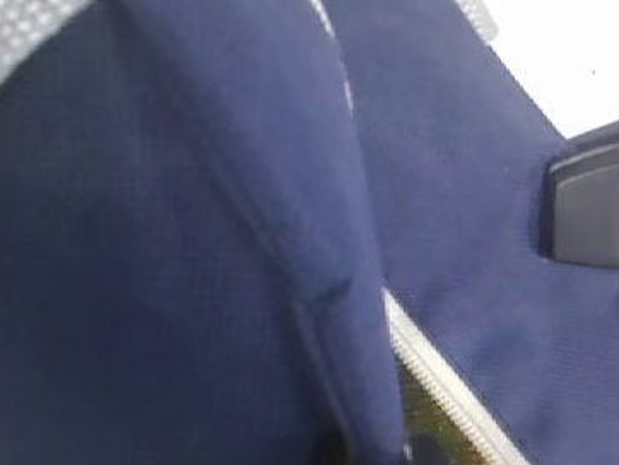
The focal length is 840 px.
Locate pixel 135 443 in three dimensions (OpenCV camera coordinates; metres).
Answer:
(-0.023, 0.029, 0.114)

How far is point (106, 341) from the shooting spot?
4.35 inches

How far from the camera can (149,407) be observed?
11.3cm

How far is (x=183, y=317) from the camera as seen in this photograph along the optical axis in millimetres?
109

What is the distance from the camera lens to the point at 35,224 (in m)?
0.107

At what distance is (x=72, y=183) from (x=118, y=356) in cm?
2.3

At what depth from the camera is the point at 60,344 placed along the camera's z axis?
0.364ft

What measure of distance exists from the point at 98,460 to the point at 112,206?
3.6cm

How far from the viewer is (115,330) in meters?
0.110

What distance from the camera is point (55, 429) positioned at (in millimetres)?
114

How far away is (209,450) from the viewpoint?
0.375 feet

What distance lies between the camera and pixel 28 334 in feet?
0.362

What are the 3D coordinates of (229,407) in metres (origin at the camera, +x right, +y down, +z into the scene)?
(-0.011, 0.023, 0.112)

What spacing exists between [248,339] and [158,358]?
12 millimetres

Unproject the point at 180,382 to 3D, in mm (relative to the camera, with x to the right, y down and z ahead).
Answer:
(-17, 20, 112)
